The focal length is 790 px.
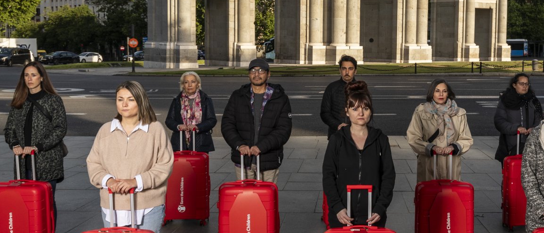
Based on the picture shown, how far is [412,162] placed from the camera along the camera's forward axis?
1315 cm

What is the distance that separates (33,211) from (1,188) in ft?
1.01

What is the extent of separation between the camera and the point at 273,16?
74.1m

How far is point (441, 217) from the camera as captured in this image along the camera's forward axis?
651 cm

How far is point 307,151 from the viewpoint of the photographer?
14569 mm

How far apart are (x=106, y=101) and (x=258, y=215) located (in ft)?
64.8

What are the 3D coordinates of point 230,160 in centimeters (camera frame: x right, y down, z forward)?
(-72, 77, 1373)

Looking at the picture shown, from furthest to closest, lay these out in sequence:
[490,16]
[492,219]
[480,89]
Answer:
[490,16] → [480,89] → [492,219]

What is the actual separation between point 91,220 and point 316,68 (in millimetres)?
38751

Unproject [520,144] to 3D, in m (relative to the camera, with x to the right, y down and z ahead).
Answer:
(2.78, 0.31, 8.59)

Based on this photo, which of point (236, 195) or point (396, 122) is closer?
point (236, 195)

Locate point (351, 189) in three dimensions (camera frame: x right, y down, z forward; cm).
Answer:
(57, 53, 560)

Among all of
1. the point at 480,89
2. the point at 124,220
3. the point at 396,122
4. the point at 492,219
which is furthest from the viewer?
the point at 480,89

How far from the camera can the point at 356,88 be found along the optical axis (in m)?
6.42

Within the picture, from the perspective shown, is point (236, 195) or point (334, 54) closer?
point (236, 195)

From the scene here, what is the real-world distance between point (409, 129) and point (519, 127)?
66.8 inches

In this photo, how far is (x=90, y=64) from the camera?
58209 millimetres

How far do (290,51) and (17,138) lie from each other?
48.8 metres

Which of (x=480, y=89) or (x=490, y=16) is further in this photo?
(x=490, y=16)

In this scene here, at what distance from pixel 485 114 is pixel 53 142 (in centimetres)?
1588

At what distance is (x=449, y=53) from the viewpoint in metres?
63.3

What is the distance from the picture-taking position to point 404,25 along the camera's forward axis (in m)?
58.8

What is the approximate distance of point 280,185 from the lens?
11012mm
